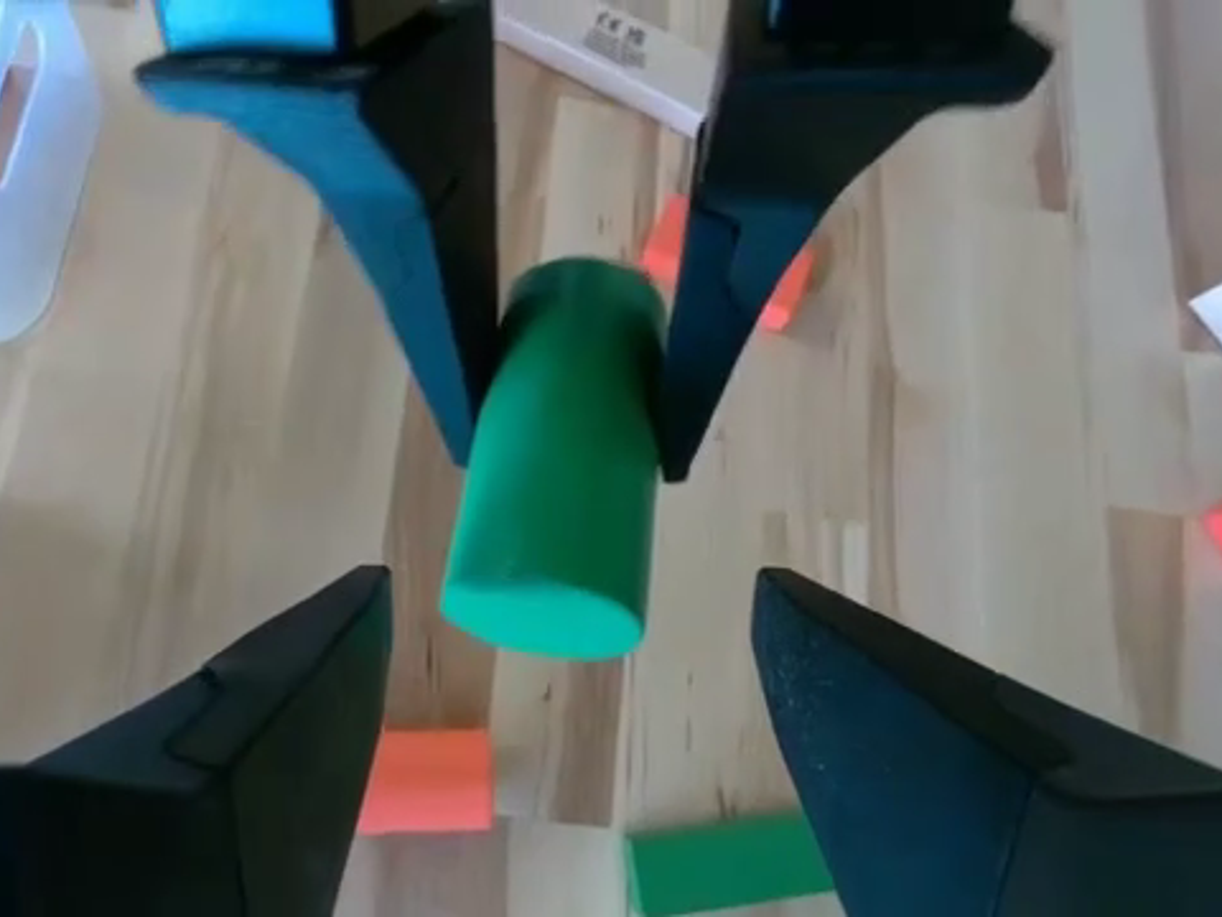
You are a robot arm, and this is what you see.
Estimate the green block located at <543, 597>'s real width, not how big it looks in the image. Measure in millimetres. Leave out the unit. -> 28
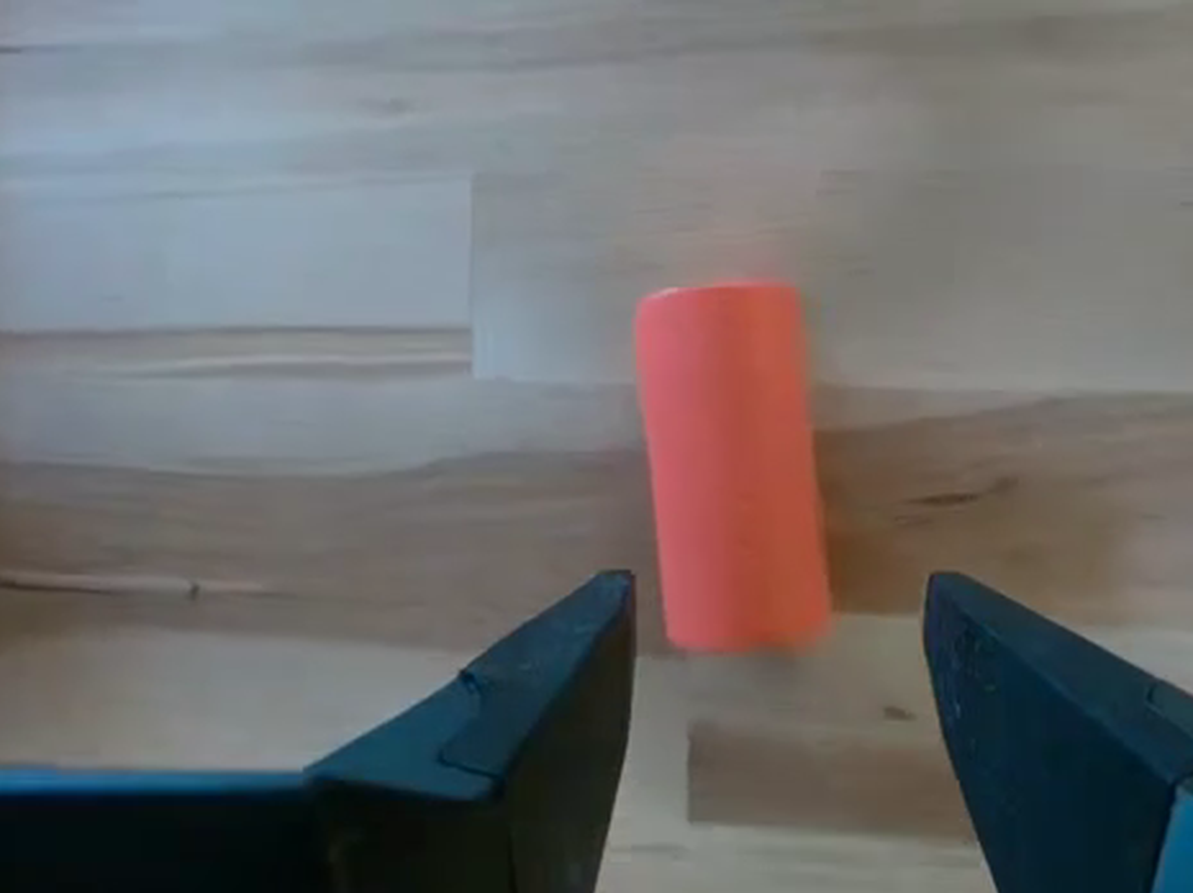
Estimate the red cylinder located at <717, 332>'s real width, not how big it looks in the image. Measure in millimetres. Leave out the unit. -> 28
